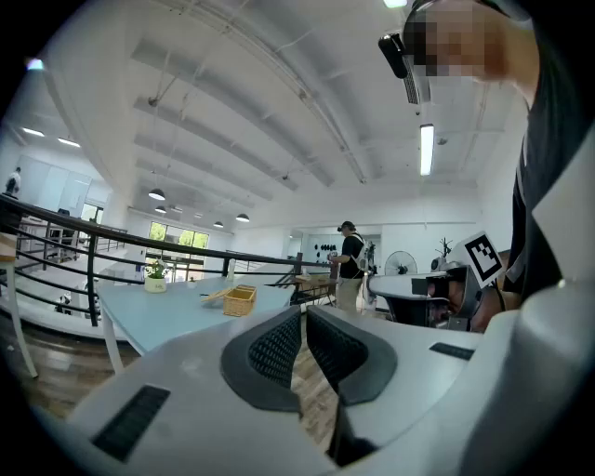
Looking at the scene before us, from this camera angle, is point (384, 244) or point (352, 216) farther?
point (352, 216)

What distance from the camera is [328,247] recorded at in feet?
19.89

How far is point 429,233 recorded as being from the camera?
2574mm

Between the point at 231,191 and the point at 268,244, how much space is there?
2785 mm

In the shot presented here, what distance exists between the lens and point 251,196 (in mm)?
5886

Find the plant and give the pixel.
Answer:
[155, 273]

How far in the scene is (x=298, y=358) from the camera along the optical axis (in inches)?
48.20

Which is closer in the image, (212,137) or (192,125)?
(192,125)

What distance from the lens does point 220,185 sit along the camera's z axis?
16.405 feet

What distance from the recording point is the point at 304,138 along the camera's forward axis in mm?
2859

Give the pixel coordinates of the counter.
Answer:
[159,311]

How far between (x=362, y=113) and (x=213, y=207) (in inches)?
274.13

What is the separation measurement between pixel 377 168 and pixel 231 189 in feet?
17.30

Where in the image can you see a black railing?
[94,244]

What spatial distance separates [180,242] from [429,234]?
8.97 meters

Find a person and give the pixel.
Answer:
(352, 263)

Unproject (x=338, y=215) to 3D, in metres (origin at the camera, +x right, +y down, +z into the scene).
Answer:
(1.176, -0.652, 4.155)

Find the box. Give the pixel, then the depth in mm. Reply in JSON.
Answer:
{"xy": [240, 300], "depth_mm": 582}

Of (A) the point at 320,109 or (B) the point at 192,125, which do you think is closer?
(A) the point at 320,109

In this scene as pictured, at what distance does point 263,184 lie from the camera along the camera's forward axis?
5037mm

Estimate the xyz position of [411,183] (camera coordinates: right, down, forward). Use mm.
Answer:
(2959, -1414, 3029)

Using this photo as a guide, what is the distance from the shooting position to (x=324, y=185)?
443.9 centimetres
